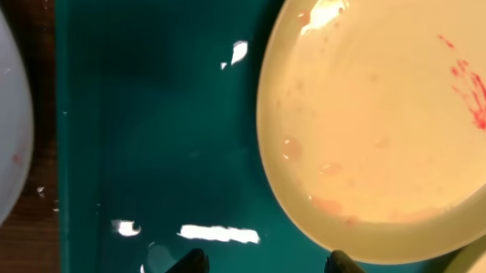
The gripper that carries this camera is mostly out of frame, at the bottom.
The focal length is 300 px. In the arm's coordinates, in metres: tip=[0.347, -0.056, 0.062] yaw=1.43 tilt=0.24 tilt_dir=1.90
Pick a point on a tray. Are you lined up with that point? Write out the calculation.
Tray: at (160, 53)
Going straight down, the gripper lands at: (237, 175)
Offset right in the picture ~ -0.033 m
Offset up in the picture ~ 0.064 m
Picture right, in the arm's axes = (cos(yaw), sin(yaw)) = (cos(1.43), sin(1.43)) = (0.140, 0.990)
Picture up, in the arm's axes = (-sin(yaw), cos(yaw)) = (-0.990, 0.140)
Move = offset right * picture right + offset up * picture up = -0.033 * (0.140, 0.990) + 0.064 * (-0.990, 0.140) = (-0.068, -0.024) m
Target = tip + move = (0.347, -0.056) + (-0.068, -0.024) = (0.279, -0.080) m
Distance to move = sqrt((-0.068)**2 + (-0.024)**2) = 0.072 m
Lined up (within 0.02 m)? 0.072 >= 0.02, so no
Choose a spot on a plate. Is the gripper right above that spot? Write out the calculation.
Plate: at (5, 126)
Going straight down, the gripper lands at: (237, 175)
Offset right in the picture ~ -0.103 m
Offset up in the picture ~ 0.034 m
Picture right, in the arm's axes = (cos(yaw), sin(yaw)) = (cos(1.43), sin(1.43)) = (0.140, 0.990)
Picture up, in the arm's axes = (-sin(yaw), cos(yaw)) = (-0.990, 0.140)
Move = offset right * picture right + offset up * picture up = -0.103 * (0.140, 0.990) + 0.034 * (-0.990, 0.140) = (-0.048, -0.097) m
Target = tip + move = (0.347, -0.056) + (-0.048, -0.097) = (0.299, -0.153) m
Distance to move = sqrt((-0.048)**2 + (-0.097)**2) = 0.108 m
Lined up (within 0.02 m)? 0.108 >= 0.02, so no
